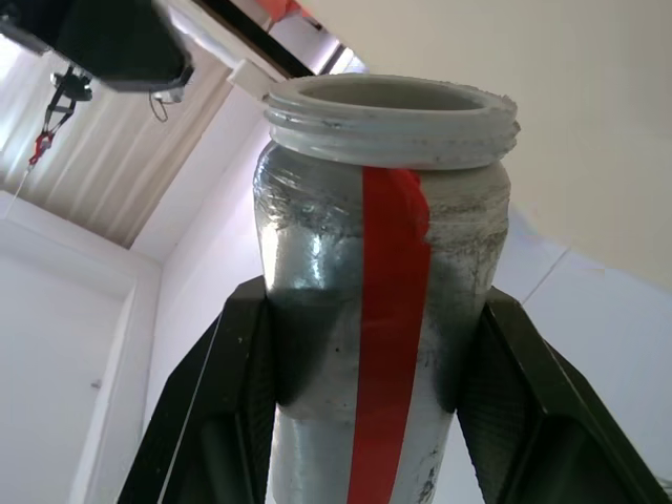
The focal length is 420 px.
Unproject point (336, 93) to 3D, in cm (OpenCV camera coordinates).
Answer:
(0.0, -3.1, 8.0)

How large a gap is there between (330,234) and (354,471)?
0.168 ft

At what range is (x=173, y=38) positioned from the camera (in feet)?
0.465

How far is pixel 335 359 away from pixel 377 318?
0.45 inches

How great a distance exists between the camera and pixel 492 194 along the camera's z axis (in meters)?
0.064

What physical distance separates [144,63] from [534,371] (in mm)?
149

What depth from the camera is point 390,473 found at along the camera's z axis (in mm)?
83

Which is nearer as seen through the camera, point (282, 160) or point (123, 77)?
point (282, 160)

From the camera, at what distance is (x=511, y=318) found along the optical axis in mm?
72

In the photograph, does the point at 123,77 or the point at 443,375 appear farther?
the point at 123,77

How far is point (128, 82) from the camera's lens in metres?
0.143

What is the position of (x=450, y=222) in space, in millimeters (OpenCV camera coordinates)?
(17, -5, 61)

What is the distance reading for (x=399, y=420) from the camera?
76 millimetres

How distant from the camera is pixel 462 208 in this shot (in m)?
0.062

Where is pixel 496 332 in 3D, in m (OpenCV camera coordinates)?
(0.027, 0.013, 0.070)

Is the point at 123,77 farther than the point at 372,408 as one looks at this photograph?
Yes

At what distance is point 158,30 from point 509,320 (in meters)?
0.142

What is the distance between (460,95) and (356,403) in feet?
0.198

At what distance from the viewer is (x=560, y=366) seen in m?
0.063

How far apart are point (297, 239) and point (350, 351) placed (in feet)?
0.067

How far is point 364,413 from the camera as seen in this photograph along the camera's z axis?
0.075 m
